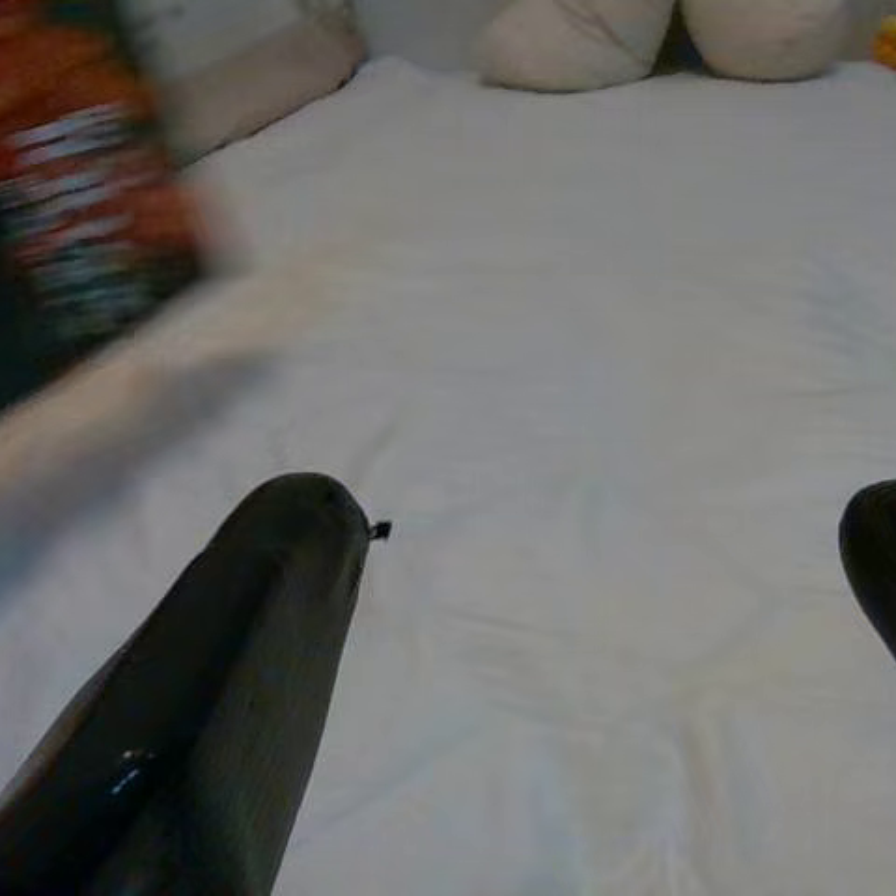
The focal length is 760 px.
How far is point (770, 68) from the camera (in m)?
0.929
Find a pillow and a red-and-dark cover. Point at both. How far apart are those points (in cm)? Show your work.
Pillow: at (546, 45), depth ≈ 94.5 cm
Red-and-dark cover: at (77, 234), depth ≈ 27.4 cm
Gap across the image ≈ 45.5 cm
Depth gap = 94.5 - 27.4 = 67.1 cm
Total distance = sqrt(gap across the image^2 + depth gap^2) = sqrt(45.5^2 + 67.1^2) = 81.1 cm
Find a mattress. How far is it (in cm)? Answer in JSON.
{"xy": [609, 340], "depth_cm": 44.5}
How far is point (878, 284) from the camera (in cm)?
49.1
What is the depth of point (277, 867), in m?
0.072
